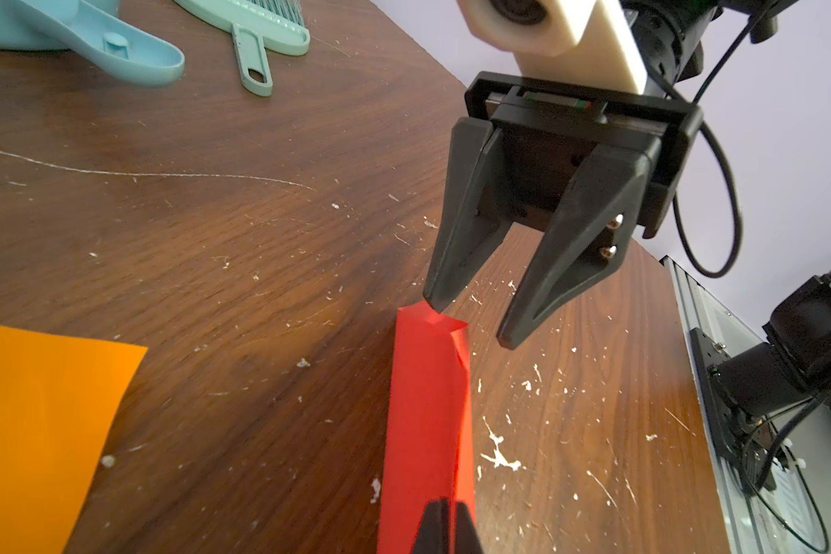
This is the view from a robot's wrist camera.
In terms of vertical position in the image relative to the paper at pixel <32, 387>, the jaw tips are further down.
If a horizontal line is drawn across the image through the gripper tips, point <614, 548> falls below it.
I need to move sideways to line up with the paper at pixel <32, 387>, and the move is 136 mm to the left.
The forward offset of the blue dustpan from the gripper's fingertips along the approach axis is 146 mm.
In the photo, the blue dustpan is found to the left of the gripper.
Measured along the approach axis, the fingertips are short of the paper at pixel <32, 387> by 30 mm.
